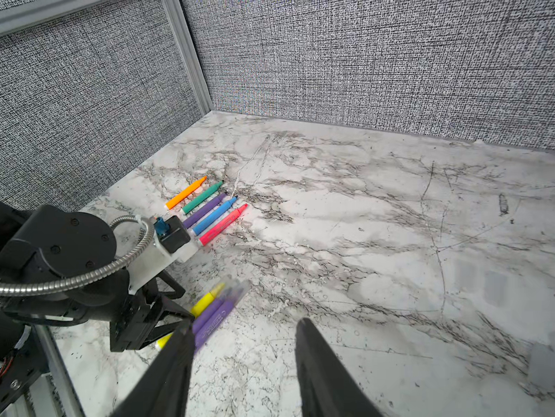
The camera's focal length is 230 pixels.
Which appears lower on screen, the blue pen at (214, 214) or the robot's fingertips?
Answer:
the robot's fingertips
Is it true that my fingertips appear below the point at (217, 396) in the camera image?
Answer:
no
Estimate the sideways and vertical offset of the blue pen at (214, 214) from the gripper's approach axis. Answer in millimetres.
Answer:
left 69 mm, down 145 mm
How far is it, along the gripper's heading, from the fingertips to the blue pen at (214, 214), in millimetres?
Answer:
352 mm
